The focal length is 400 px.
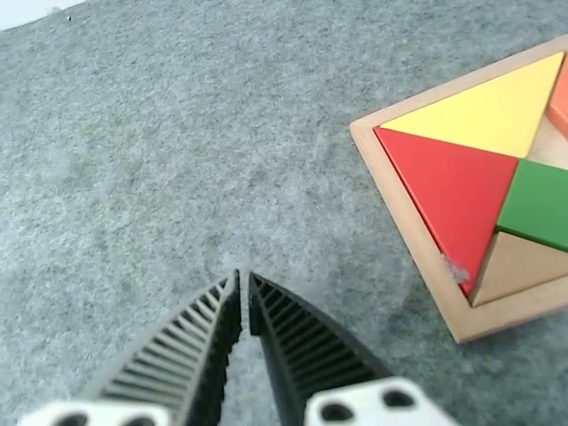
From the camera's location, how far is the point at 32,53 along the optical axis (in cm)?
37.9

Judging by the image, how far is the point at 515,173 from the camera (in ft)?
0.57

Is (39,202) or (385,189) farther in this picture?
(39,202)

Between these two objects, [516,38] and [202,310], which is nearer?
[202,310]

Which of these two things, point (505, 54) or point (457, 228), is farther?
point (505, 54)

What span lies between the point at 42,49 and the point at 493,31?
14.95 inches

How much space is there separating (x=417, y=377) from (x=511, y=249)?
6.3 centimetres

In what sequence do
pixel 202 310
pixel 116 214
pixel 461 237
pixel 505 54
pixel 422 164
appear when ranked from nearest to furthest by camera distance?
pixel 202 310
pixel 461 237
pixel 422 164
pixel 505 54
pixel 116 214

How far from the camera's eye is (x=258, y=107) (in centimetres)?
25.4

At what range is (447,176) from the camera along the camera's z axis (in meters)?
0.18

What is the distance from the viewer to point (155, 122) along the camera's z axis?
0.28 metres

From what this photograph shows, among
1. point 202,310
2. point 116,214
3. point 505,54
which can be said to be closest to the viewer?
point 202,310

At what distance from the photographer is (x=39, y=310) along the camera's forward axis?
22.9 cm

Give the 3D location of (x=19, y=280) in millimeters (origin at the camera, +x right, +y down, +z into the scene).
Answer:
(-159, 41, 243)

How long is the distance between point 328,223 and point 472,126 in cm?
8.2

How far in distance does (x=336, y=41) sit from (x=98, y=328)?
0.23 metres

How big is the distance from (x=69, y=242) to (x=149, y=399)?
0.652ft

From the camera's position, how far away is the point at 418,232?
0.18 meters

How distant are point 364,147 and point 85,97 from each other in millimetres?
235

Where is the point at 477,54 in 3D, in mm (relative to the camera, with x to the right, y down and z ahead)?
(109, -89, 226)

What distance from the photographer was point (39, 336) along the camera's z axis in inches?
8.64

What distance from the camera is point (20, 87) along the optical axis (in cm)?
35.5

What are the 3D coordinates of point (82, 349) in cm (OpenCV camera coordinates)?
(-10.4, 7.0, 20.9)
